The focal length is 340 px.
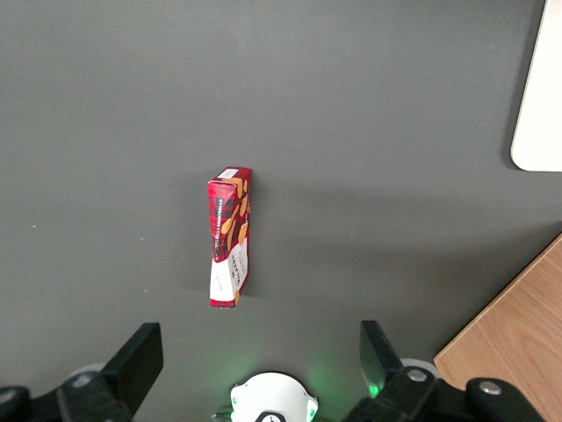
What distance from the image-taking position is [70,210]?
63.0cm

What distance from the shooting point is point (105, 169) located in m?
0.596

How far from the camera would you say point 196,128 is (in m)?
0.559

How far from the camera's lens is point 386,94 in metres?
0.517

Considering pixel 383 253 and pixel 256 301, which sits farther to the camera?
pixel 256 301

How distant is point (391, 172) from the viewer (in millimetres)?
556

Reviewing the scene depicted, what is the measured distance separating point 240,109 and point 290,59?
0.108 m

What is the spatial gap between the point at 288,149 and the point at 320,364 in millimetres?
444

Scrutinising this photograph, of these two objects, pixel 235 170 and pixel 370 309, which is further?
pixel 370 309

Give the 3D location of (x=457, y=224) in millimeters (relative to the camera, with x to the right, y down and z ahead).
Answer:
(296, 15, 576)

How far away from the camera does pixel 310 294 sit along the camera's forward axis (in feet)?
2.124

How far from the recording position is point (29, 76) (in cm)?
55.4

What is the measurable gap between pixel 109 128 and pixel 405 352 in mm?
688

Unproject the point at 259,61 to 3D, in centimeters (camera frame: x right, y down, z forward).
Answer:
(-3.7, -23.4, 51.7)

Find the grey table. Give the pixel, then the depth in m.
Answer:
[368, 105], 0.524 m

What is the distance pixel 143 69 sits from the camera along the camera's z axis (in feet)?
1.753

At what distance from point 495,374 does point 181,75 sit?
0.676m

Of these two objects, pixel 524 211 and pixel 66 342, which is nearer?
pixel 524 211
